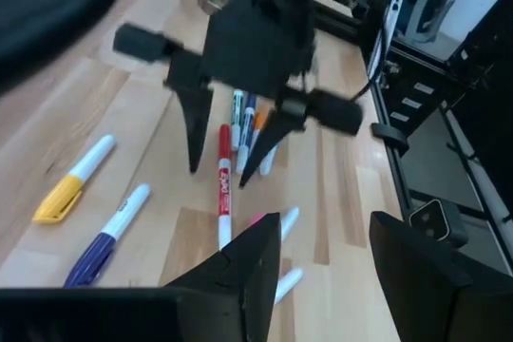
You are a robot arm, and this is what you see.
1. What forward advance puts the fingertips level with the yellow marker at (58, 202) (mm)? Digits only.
90
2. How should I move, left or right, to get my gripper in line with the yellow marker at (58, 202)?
left
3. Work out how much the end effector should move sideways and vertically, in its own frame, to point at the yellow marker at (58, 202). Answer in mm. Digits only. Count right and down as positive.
-174, 34
